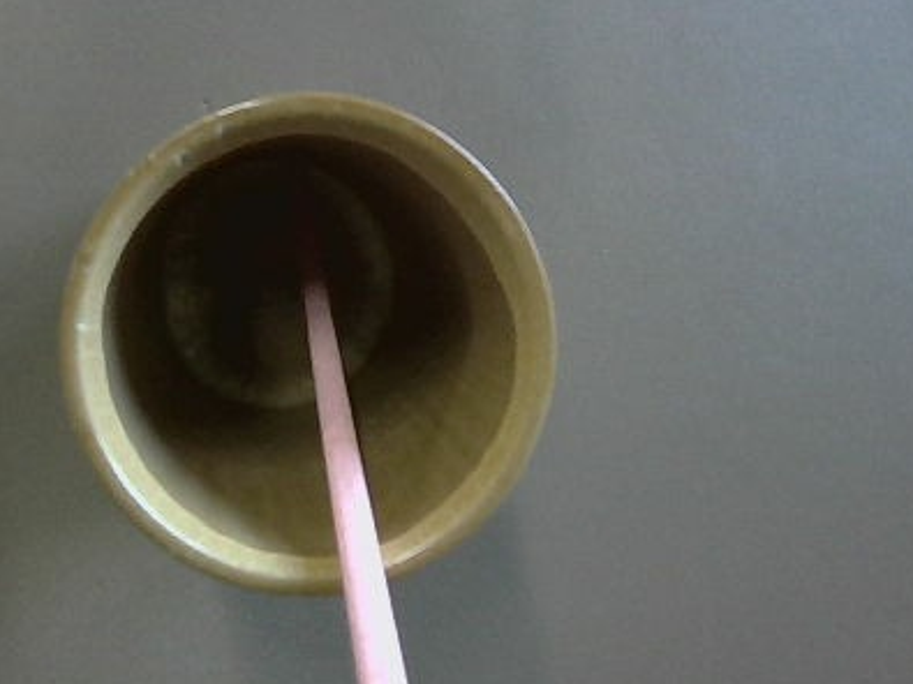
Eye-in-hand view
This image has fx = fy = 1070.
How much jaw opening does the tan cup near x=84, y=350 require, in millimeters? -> Best guess: 81mm.
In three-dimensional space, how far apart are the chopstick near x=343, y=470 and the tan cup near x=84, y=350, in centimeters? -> It comes to 4.9cm.
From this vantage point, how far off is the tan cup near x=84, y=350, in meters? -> Approximately 0.173m.
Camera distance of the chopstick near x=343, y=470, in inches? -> That's 7.3in.
